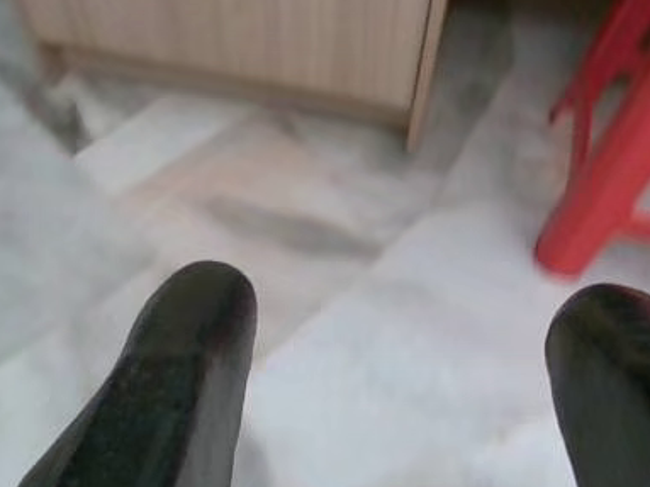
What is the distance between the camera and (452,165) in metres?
1.020

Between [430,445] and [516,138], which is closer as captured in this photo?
[430,445]

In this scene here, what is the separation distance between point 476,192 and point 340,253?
0.226m

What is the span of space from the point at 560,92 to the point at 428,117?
0.778ft

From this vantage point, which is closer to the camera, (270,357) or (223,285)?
(223,285)

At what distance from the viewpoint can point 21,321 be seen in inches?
33.54

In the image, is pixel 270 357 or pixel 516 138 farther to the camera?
pixel 516 138

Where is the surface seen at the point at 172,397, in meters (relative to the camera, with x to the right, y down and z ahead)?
(-0.015, 0.015, 0.067)

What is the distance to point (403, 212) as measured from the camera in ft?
3.162

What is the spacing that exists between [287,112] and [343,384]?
45.6 cm

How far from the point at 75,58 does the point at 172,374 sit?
3.571 feet

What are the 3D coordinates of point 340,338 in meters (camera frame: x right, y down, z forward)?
(0.018, 0.118, 0.845)

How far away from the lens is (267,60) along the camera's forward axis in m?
0.946

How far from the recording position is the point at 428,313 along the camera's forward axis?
87.0 cm

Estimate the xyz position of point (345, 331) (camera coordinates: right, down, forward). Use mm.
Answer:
(25, 110, 852)

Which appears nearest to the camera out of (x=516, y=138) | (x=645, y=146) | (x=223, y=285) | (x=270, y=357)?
(x=223, y=285)

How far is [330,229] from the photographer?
3.087 feet

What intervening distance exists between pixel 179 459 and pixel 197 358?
14 millimetres

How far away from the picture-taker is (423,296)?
88.5 cm

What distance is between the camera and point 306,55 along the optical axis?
36.42 inches

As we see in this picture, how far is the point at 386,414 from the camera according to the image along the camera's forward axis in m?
0.790

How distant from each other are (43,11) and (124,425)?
1.033 meters

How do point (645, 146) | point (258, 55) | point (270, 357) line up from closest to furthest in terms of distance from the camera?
1. point (645, 146)
2. point (270, 357)
3. point (258, 55)
